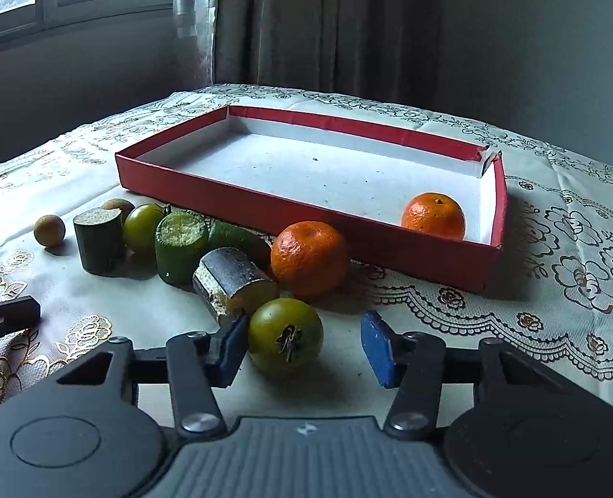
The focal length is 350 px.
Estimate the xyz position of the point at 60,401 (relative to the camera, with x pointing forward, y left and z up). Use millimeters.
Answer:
(55, 50, -32)

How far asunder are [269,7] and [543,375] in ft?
2.848

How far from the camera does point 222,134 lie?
414 mm

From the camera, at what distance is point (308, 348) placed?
0.129 m

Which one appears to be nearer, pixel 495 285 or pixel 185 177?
pixel 495 285

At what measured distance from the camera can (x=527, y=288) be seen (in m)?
0.205

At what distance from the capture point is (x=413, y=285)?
209mm

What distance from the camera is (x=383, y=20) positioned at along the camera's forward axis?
0.982 metres

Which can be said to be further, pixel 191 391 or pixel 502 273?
pixel 502 273

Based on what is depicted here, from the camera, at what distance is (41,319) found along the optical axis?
0.523 feet

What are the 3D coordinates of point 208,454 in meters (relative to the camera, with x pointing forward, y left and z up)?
(0.050, 0.016, -0.034)

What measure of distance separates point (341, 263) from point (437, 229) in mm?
69

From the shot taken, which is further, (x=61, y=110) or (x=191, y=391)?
(x=61, y=110)

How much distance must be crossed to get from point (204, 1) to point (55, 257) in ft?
2.418

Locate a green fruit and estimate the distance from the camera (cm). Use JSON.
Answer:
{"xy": [286, 334], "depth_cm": 12.4}

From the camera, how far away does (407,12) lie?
1000mm

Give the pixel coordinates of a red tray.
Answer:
(495, 220)

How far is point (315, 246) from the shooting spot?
0.186m

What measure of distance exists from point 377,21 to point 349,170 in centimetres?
93.0
